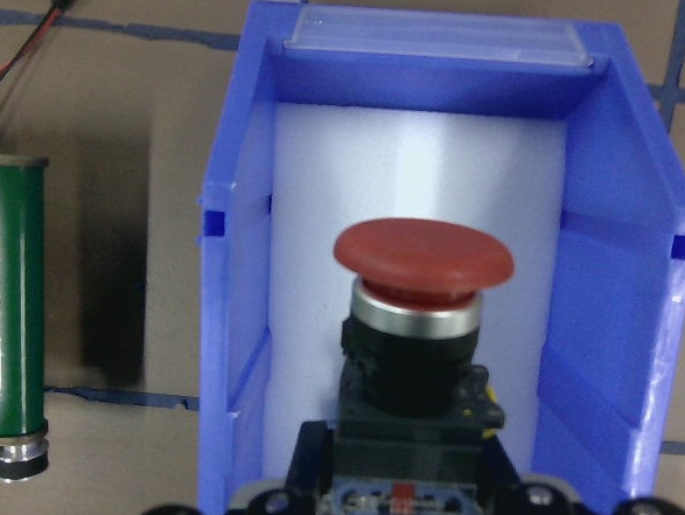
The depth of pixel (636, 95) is 255mm.
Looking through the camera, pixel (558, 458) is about 311mm away.
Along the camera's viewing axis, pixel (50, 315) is 364mm out.
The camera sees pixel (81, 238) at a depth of 354mm.
